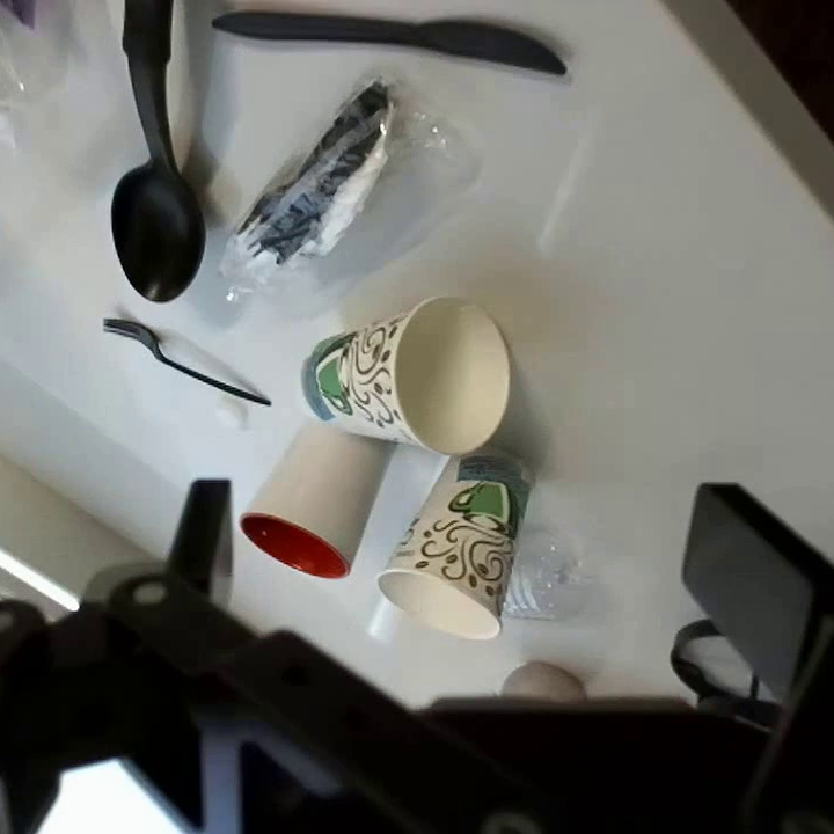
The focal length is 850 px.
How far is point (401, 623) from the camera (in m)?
0.988
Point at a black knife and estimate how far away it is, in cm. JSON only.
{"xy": [468, 38], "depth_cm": 34.3}
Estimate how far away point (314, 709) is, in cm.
8.6
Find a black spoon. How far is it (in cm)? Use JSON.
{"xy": [154, 204], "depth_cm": 49.9}
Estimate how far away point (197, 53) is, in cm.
41.7
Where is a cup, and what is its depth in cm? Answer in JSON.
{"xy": [407, 380], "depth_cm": 45.8}
